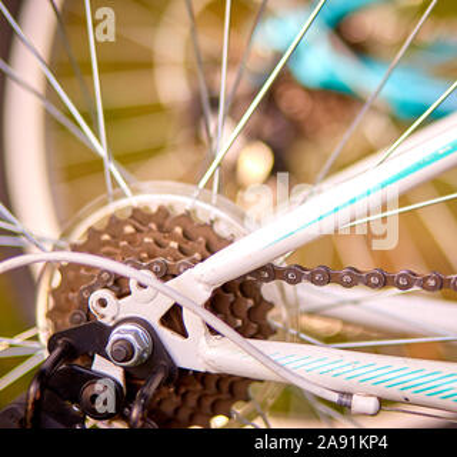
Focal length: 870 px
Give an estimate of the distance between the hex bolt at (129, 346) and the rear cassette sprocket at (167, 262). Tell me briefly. The distance is about 4.1 centimeters.
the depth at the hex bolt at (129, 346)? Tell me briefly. About 38.3 centimeters.
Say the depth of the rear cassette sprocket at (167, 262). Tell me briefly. 39.5 centimeters from the camera.
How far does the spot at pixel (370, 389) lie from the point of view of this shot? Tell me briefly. Depth: 38.0 centimeters.
